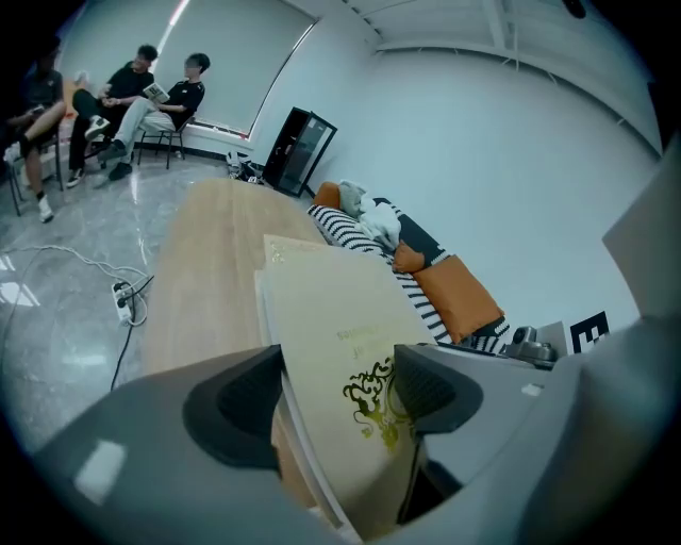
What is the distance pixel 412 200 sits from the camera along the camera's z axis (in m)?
1.313

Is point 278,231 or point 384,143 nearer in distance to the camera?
point 278,231

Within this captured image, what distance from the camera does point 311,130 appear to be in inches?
59.34

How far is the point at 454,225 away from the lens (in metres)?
1.069

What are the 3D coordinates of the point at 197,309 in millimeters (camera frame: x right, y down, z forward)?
(-238, 67, 215)

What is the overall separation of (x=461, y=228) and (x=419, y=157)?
2.543 ft

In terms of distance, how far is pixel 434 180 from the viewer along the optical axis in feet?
3.778

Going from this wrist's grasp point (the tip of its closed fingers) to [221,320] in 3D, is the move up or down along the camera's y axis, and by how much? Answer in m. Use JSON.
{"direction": "down", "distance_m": 0.034}

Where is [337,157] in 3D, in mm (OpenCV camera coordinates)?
(-18, -1578, 1990)

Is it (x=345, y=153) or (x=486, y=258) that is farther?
(x=345, y=153)

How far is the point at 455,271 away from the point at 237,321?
3.761 feet

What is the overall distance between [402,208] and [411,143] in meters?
0.692

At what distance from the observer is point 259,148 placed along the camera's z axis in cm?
189.7

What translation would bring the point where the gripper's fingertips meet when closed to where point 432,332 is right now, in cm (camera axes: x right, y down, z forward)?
(43.6, 24.9, 56.3)

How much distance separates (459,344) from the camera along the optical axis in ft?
2.274

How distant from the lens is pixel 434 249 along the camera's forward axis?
3.689ft

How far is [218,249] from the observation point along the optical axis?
320mm

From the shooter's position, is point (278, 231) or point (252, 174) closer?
point (278, 231)

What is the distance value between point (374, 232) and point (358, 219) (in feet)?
0.935

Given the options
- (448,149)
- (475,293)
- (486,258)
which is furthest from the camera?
(448,149)

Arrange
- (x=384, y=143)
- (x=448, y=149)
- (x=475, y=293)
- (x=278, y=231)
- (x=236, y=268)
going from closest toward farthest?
(x=236, y=268)
(x=278, y=231)
(x=475, y=293)
(x=448, y=149)
(x=384, y=143)

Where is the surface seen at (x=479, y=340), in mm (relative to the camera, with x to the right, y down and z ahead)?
(924, 468, 810)

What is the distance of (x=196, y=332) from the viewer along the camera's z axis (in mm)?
190

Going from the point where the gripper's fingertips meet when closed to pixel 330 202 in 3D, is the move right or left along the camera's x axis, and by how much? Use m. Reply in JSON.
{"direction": "left", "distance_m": 0.077}

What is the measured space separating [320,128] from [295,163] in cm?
52.8

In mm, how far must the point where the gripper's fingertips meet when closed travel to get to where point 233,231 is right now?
432

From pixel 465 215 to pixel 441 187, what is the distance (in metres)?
0.313
